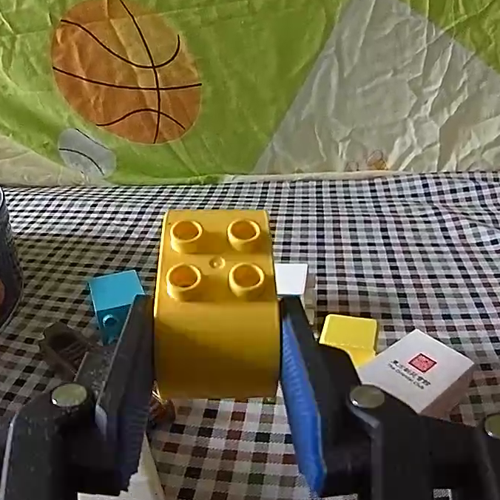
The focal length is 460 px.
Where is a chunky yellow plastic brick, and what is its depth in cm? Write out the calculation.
Position in the image: (217, 312)
Endpoints: (153, 305), (278, 305)
Apparent span = 278 - 153 = 125 px
Real span: about 3.1 cm
Depth = focal length * real span / apparent span = 460 * 3.1 / 125 = 11.4 cm
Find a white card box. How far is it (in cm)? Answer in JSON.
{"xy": [420, 367], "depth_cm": 18.7}
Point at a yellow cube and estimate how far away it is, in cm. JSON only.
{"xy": [350, 336], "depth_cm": 21.5}
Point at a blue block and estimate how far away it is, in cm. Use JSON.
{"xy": [115, 301], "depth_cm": 25.3}
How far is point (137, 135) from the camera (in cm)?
47.7
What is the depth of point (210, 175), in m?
0.497
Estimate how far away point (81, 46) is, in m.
0.432
